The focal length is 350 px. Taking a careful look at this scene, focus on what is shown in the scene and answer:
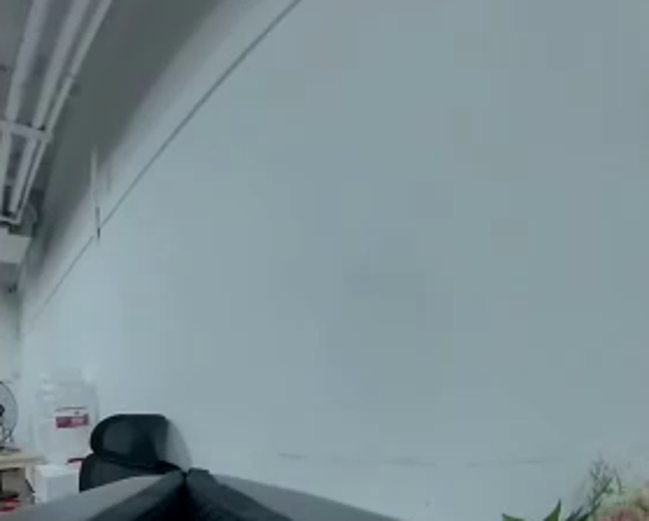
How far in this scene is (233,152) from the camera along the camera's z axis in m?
0.96

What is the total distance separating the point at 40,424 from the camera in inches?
49.51

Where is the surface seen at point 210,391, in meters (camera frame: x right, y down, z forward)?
(-0.288, 0.352, 0.862)

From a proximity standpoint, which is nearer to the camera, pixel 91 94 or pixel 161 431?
pixel 161 431

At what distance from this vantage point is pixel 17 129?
141.2cm

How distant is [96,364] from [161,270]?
77.9 centimetres

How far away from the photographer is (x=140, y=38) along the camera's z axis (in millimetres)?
1585

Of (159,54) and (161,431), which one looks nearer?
(161,431)

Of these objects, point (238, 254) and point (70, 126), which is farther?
point (70, 126)

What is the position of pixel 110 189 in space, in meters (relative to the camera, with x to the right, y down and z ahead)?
(-1.068, -0.399, 1.574)

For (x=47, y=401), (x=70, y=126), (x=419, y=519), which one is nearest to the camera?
(x=419, y=519)

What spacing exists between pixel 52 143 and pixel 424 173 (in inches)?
130.24

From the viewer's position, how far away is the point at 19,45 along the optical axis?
1094 mm

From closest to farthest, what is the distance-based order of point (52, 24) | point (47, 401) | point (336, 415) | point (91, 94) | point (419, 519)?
point (419, 519) < point (336, 415) < point (47, 401) < point (52, 24) < point (91, 94)

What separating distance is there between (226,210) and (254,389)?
483 mm

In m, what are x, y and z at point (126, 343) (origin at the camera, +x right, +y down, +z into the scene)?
(-0.779, 0.333, 1.232)

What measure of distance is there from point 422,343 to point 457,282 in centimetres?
10.6

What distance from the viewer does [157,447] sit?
2.910 feet

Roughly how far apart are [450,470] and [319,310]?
0.36 meters

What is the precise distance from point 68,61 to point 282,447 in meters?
1.79

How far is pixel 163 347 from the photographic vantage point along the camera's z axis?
1.04 m

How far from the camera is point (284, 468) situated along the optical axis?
2.206 feet

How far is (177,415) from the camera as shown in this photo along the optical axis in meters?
0.93
